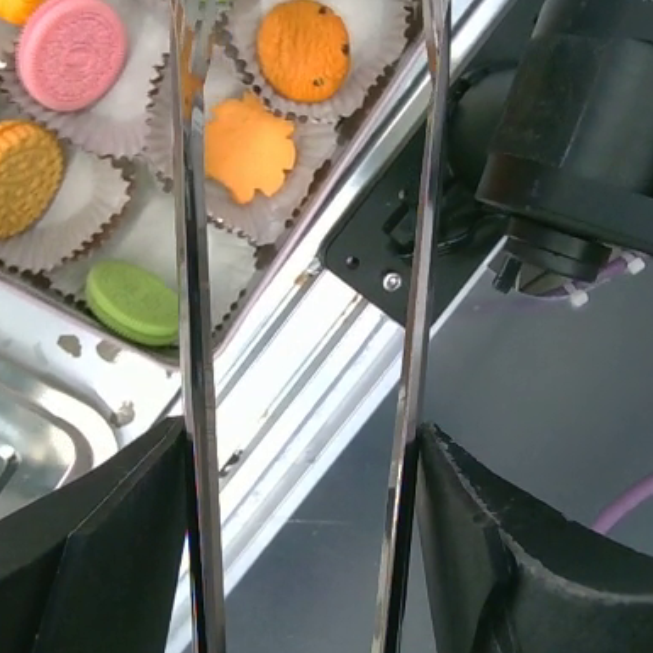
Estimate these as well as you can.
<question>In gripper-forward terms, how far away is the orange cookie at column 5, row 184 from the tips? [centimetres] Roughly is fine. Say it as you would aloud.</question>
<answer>twelve centimetres</answer>
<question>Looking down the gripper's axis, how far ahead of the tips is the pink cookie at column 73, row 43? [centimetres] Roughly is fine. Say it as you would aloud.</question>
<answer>fifteen centimetres</answer>
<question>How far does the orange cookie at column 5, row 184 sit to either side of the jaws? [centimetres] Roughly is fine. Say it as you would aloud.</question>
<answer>left: eleven centimetres</answer>
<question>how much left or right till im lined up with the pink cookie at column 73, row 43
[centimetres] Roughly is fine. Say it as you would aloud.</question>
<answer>left: nine centimetres</answer>
